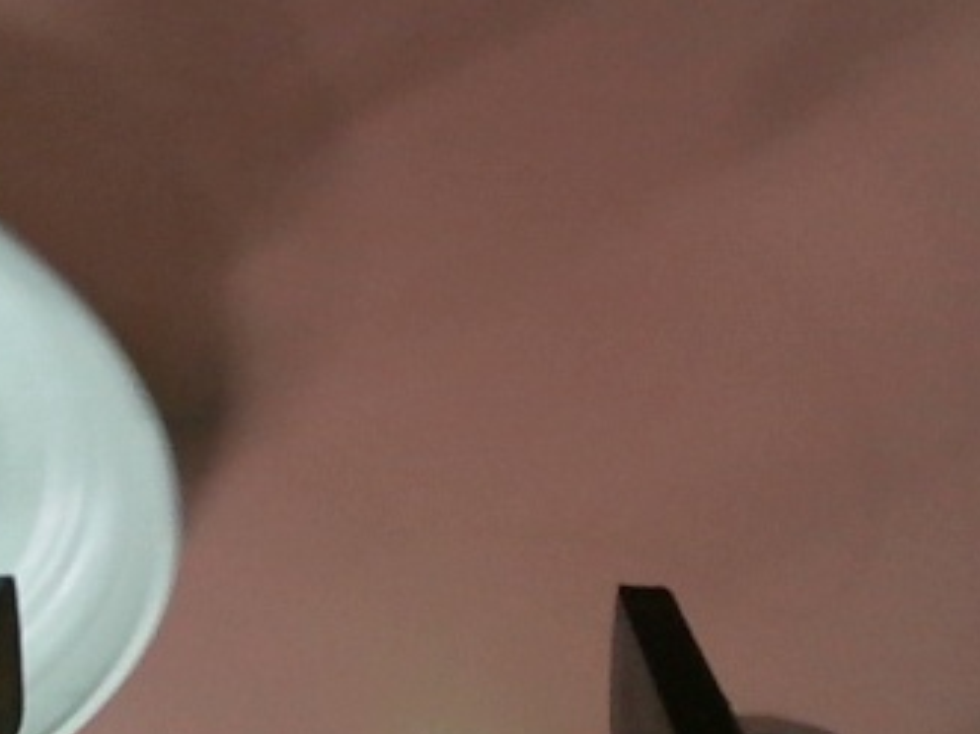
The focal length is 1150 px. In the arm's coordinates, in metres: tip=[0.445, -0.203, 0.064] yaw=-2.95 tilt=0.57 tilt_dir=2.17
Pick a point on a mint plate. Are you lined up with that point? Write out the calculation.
Mint plate: pixel (102, 507)
Where the gripper would land: (243, 334)
Offset right in the picture ≈ -0.032 m
Offset up in the picture ≈ -0.026 m
Picture right, in the arm's axes = (cos(yaw), sin(yaw)) = (cos(-2.95), sin(-2.95)) = (-0.982, -0.190)
Picture up, in the arm's axes = (-sin(yaw), cos(yaw)) = (0.190, -0.982)
Move = offset right * picture right + offset up * picture up = -0.032 * (-0.982, -0.190) + (-0.026) * (0.190, -0.982) = (0.026, 0.032) m
New position = tip + move = (0.445, -0.203) + (0.026, 0.032) = (0.471, -0.171) m
Length of the move = sqrt(0.026^2 + 0.032^2) = 0.041 m
Lined up (within 0.02 m)? 0.041 >= 0.02, so no
